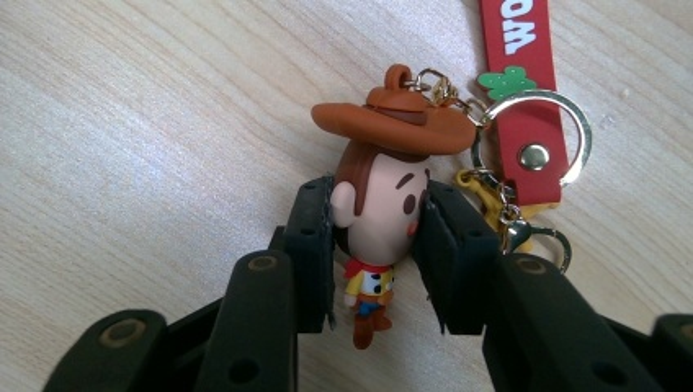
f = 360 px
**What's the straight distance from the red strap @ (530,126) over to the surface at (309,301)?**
7.6 cm

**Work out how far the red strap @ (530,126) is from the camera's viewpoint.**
9.9 cm

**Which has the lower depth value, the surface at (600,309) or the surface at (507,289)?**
the surface at (507,289)

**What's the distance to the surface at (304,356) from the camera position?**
11.5 cm

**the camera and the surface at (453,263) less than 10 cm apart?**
yep

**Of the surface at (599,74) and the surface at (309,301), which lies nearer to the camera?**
the surface at (309,301)

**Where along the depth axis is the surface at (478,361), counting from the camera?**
11.7 cm

